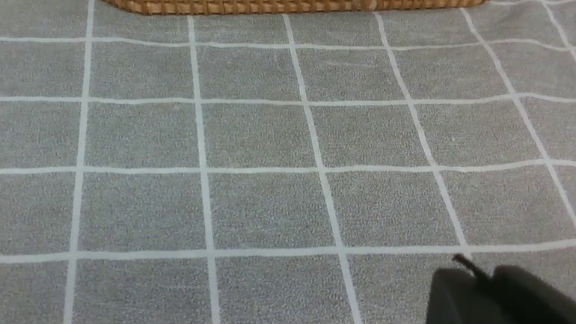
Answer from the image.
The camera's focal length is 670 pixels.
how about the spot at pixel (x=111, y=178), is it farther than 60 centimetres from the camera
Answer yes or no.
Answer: No.
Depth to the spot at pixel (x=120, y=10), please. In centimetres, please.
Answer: It's roughly 32.0 centimetres from the lens.
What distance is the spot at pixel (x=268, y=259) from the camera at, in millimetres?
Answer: The camera is 239 millimetres from the spot at pixel (x=268, y=259).
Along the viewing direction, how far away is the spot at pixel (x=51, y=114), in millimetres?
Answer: 267 millimetres from the camera.
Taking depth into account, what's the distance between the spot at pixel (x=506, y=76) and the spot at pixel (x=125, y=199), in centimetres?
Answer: approx 19.2 centimetres
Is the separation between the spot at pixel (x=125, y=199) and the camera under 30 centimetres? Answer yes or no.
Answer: Yes.
